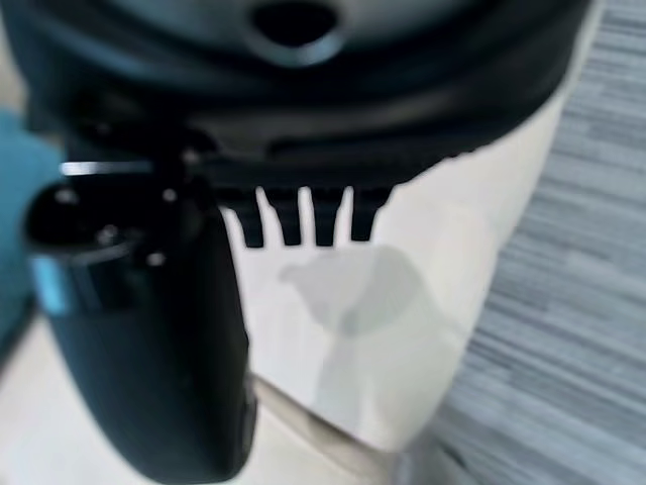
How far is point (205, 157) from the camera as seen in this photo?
6.2cm

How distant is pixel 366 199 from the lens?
103mm

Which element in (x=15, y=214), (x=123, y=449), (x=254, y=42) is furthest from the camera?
(x=15, y=214)

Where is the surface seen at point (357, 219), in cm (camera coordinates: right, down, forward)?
(1.4, -1.3, 11.6)

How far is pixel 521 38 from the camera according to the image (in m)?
0.04

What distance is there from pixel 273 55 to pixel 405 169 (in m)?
0.04

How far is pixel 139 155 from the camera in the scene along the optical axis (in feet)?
0.18

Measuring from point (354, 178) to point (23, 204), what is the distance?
368 mm

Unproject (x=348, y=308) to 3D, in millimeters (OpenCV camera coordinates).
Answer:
(21, 43, 237)

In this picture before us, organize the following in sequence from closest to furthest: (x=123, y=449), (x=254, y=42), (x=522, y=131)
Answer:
(x=254, y=42) < (x=123, y=449) < (x=522, y=131)

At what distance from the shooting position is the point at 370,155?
6.2 centimetres

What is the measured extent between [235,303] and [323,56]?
0.05 m

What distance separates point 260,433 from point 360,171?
9.42 inches

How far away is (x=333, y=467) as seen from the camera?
0.708ft

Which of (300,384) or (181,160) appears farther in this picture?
(300,384)

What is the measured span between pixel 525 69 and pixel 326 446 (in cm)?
24.5

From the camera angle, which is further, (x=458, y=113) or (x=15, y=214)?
(x=15, y=214)

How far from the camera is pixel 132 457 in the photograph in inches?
2.54

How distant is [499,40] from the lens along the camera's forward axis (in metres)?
0.04

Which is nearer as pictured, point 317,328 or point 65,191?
point 65,191

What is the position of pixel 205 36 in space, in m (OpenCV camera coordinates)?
(-0.016, -0.029, 0.042)

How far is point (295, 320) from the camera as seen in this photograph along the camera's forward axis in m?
0.25

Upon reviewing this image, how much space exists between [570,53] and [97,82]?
2.86 inches
